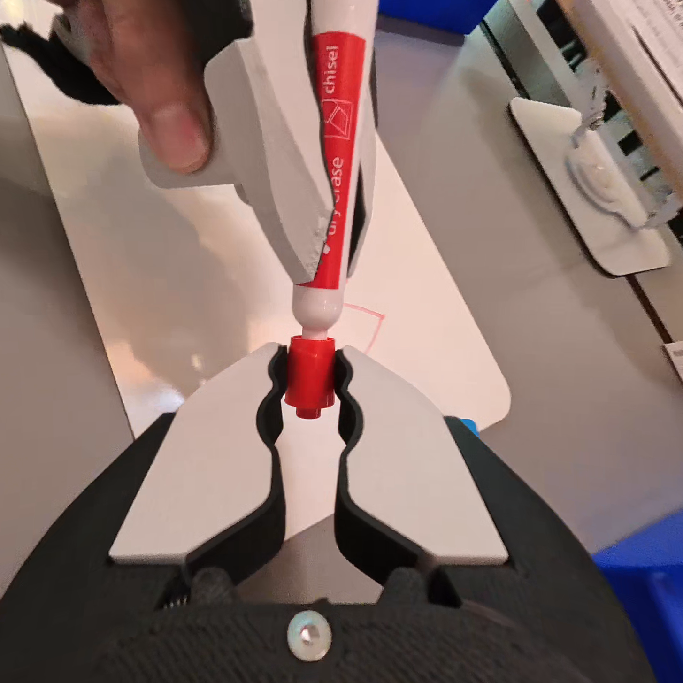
Q: Let me know how far beyond the red-and-white dry-erase marker at [339, 165] the spot at [93, 307] sits along the viewing direction. Give it in inches. Digits only.
A: 2.1
Q: What's the depth to the small red plastic marker cap at [308, 380] in inches? Digits only.
A: 4.8
Q: nearer the camera? the spot at [371, 370] or the spot at [675, 112]
A: spot at [371, 370]
Q: Please tell me the depth of the spot at [188, 496] as seen from the camera. Give it in inches. Digits only.
A: 2.7
